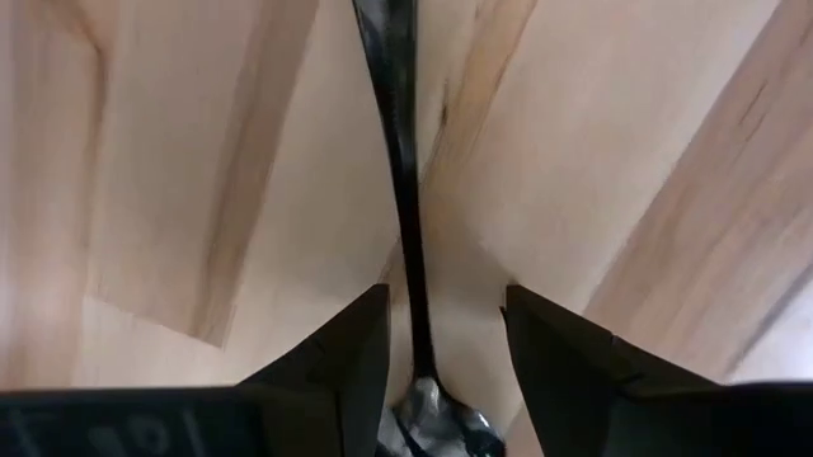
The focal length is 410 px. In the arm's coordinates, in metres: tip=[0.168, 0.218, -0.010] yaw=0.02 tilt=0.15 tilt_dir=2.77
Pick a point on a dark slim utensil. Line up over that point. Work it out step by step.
Dark slim utensil: at (430, 425)
Going straight down, the gripper lands at: (454, 298)
Offset right in the picture ≈ -0.006 m
Offset up in the picture ≈ -0.041 m
Picture right, in the arm's axes = (cos(yaw), sin(yaw)) = (cos(0.02), sin(0.02)) = (1.000, 0.020)
Picture up, in the arm's axes = (-sin(yaw), cos(yaw)) = (-0.020, 1.000)
Move = offset right · picture right + offset up · picture up = -0.006 · (1.000, 0.020) + (-0.041) · (-0.020, 1.000) = (-0.005, -0.041) m
Target = tip + move = (0.168, 0.218) + (-0.005, -0.041) = (0.163, 0.177) m
Length of the move = √((-0.005)² + (-0.041)²) = 0.041 m
Lined up before moving (within 0.02 m)? 0.041 ≥ 0.02, so no
